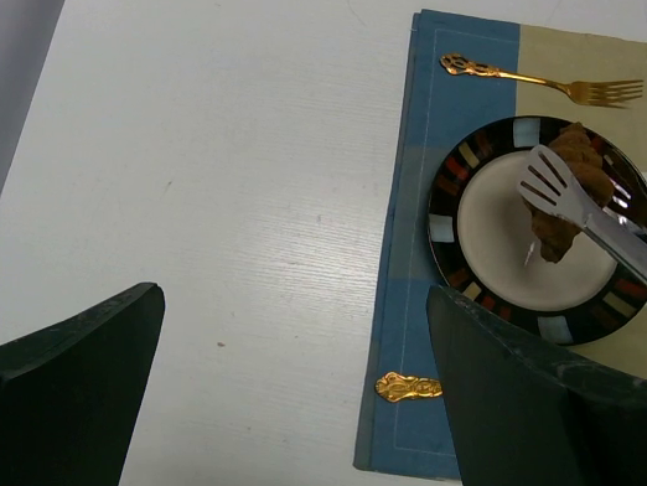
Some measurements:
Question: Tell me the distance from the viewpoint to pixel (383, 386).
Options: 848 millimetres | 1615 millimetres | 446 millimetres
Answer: 446 millimetres

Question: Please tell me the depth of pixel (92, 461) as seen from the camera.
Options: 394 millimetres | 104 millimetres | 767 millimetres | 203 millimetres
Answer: 104 millimetres

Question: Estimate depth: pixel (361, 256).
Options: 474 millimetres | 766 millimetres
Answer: 474 millimetres

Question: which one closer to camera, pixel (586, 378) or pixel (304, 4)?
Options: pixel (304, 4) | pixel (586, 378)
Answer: pixel (586, 378)

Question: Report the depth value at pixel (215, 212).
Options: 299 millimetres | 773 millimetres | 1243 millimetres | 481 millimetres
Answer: 481 millimetres

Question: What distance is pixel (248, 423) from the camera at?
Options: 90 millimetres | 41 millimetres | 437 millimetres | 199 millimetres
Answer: 437 millimetres

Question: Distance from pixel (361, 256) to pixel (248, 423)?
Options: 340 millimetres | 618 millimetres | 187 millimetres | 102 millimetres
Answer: 187 millimetres

